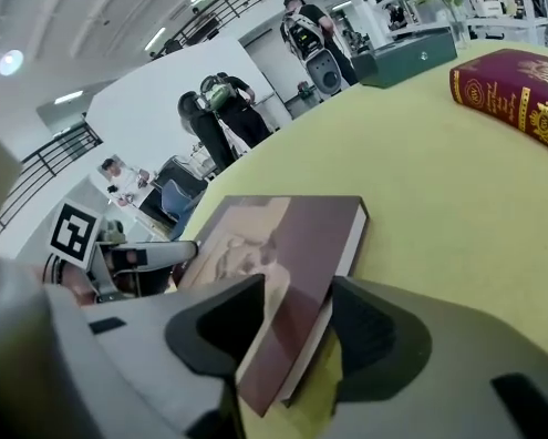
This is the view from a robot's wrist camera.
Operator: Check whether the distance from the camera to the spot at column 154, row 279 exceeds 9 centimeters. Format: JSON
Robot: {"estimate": true}
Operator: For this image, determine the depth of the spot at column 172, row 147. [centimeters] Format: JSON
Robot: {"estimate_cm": 327.2}
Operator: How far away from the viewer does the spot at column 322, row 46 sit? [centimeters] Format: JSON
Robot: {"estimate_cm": 103.7}
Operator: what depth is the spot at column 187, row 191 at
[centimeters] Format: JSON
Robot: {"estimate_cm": 334.2}
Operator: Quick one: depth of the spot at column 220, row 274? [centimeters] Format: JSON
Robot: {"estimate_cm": 17.4}
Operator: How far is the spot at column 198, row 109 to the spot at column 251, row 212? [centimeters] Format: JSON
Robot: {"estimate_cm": 106.9}
